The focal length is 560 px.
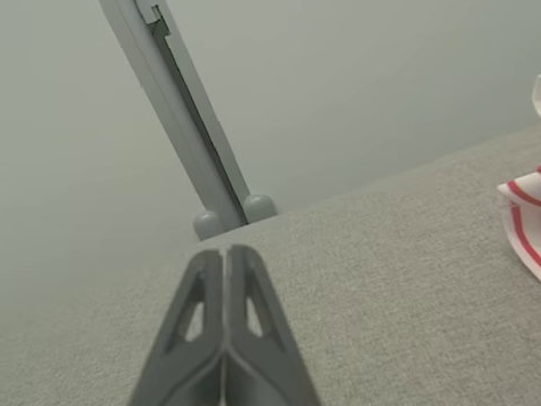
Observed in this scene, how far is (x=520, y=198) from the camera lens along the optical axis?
256 millimetres

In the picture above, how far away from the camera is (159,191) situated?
29.40 inches

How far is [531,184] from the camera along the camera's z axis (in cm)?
25.2

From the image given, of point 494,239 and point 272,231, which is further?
point 272,231

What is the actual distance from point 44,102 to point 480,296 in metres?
0.585

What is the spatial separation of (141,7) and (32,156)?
24.2 centimetres

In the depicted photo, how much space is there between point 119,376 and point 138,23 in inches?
18.23

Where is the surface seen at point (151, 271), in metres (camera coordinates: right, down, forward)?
(-0.088, 0.051, 0.408)

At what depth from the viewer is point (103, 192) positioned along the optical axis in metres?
0.743

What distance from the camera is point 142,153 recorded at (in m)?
0.719

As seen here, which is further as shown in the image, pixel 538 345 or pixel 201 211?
pixel 201 211

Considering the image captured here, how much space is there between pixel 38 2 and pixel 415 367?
0.585 m

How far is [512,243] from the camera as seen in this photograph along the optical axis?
26.9 centimetres

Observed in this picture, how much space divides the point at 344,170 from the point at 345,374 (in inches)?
20.10

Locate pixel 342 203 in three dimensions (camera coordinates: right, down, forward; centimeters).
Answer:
(4.8, 0.0, 39.6)

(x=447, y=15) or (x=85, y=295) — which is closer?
(x=85, y=295)

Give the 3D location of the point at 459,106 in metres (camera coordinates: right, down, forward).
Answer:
(0.221, -0.114, 0.700)

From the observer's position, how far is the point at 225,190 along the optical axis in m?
0.759

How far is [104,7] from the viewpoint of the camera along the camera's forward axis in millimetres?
631

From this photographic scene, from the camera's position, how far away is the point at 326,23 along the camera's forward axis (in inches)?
25.56

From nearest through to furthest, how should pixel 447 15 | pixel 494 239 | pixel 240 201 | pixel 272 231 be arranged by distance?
pixel 494 239, pixel 272 231, pixel 447 15, pixel 240 201

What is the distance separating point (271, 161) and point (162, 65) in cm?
18.1

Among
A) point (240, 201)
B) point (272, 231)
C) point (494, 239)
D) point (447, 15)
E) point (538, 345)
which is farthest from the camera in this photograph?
point (240, 201)
